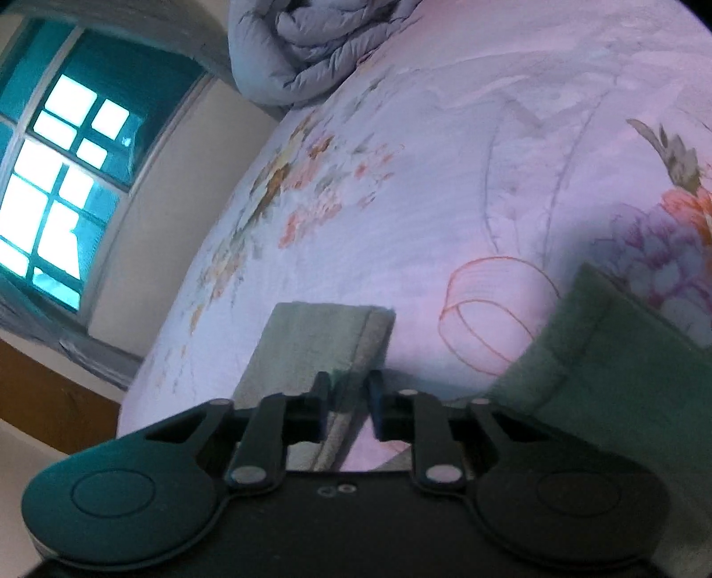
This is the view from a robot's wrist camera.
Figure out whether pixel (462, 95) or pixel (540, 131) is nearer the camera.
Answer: pixel (540, 131)
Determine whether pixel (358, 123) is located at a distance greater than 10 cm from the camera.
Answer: yes
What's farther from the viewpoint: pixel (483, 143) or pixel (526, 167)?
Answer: pixel (483, 143)
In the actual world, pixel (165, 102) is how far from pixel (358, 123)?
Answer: 149.7 cm
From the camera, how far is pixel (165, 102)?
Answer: 122.5 cm
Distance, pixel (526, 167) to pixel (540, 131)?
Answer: 2.7 cm
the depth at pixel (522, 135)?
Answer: 14.4 cm
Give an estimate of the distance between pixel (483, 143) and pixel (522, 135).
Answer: 2.6 cm
